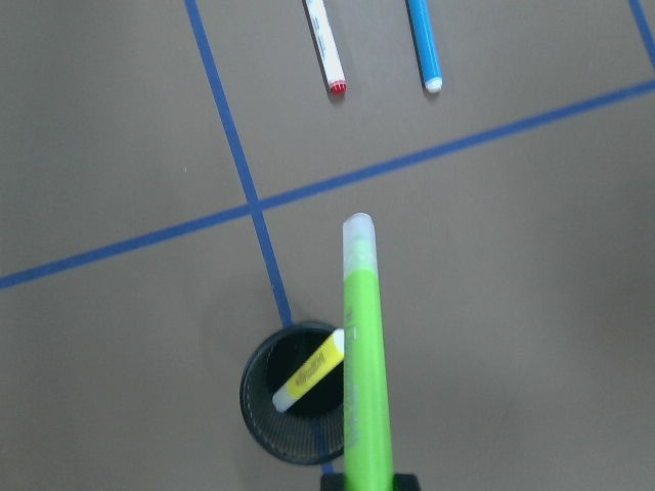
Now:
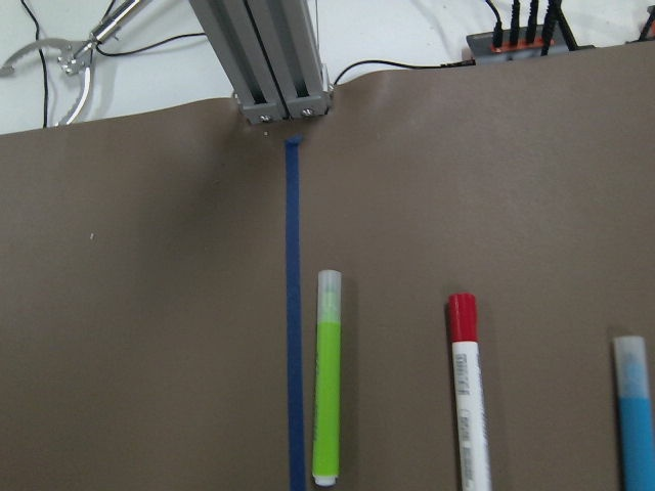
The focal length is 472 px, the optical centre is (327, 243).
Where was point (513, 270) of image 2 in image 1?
out of view
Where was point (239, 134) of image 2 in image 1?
out of view
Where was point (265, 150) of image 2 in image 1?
out of view
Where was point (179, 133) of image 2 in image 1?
out of view
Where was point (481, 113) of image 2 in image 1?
out of view
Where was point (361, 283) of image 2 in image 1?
out of view
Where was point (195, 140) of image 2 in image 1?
out of view
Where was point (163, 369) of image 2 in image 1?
[97, 48]
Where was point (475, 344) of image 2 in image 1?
out of view
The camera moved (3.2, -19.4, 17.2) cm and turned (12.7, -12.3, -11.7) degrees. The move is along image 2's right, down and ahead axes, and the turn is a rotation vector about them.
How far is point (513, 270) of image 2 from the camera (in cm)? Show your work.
In image 1: out of view, so can't triangulate
Depth by eye ≈ 31.2 cm
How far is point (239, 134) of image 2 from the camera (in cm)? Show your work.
In image 1: out of view, so can't triangulate
Depth by eye ≈ 38.0 cm
